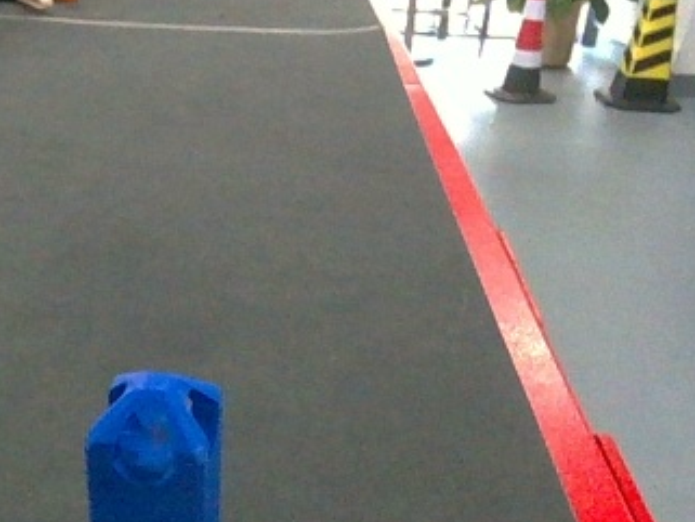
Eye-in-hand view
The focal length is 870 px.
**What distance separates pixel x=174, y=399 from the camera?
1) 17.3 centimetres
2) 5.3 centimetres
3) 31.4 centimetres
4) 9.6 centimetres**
3) 31.4 centimetres

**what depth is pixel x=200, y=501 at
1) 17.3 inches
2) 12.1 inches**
2) 12.1 inches

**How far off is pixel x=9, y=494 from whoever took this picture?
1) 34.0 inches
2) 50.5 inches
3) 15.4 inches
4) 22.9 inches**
3) 15.4 inches

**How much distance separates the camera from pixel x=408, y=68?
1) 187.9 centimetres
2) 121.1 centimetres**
2) 121.1 centimetres

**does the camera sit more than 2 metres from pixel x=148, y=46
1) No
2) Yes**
1) No

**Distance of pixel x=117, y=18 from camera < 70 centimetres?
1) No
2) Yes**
1) No

